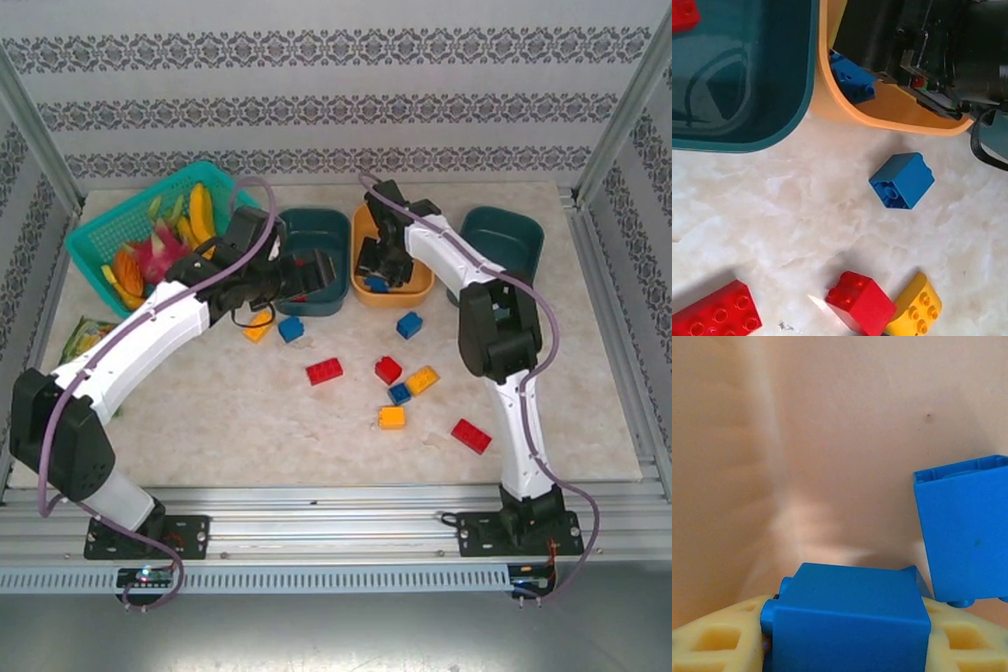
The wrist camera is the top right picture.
Input: What distance along the pointing axis separates the jaws from the yellow brick at (x=918, y=310)? Use inches. No need to be exact. Return JSON.
Output: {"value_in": 7}
Input: For the yellow brick at (x=918, y=310), what's the left/right correction for the gripper? Use inches. No need to be exact. Return JSON. Positive means right.
Output: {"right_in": 3}
Input: How far ahead, along the approach direction, is the red plate brick at (x=704, y=328) from the gripper fingers? Use inches. No need to be exact. Return JSON.
Output: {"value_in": 4}
Input: Sideways, where's the red plate brick at (x=704, y=328) compared to the fingertips? Use inches. No need to be exact. Return JSON. Use signs: + is right.
Output: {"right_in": -3}
Input: What planar nudge makes the fingers point straight at the red cube at (x=860, y=304)? Use inches. No need to be exact. Return JSON. Use signs: + is right and down.
Output: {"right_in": 1, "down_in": 7}
Input: The yellow brick at (x=918, y=310): does the gripper go up or down in its camera picture to point straight at it? Return JSON.
Output: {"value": "down"}
Input: how far forward along the gripper's axis is the red cube at (x=860, y=304) relative to the finger tips
Use inches. No need to be exact. Return JSON.
Output: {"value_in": 6}
